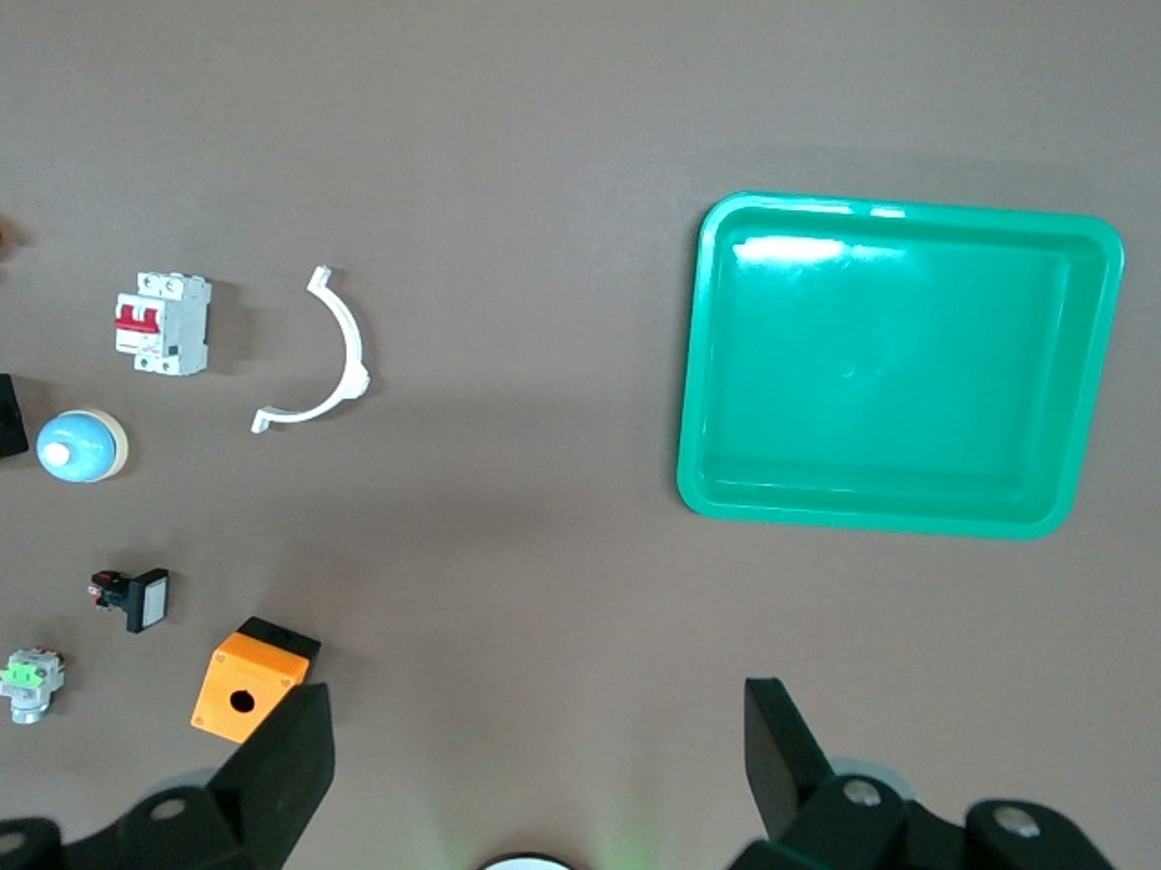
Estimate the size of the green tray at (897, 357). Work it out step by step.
Physical size ≈ 33.2 cm
Opposite edges: (689, 352), (1098, 381)
Apparent size = sqrt((1098 - 689)^2 + (381 - 352)^2) = 410 px
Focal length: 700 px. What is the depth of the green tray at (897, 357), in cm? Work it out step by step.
Distance = focal length * physical size / apparent size = 700 * 33.2 / 410 = 56.7 cm
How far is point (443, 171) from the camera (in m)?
0.563
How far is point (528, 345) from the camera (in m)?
0.590
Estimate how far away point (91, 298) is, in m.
0.587
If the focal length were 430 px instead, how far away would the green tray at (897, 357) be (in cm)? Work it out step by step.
Distance = focal length * physical size / apparent size = 430 * 33.2 / 410 = 34.8 cm
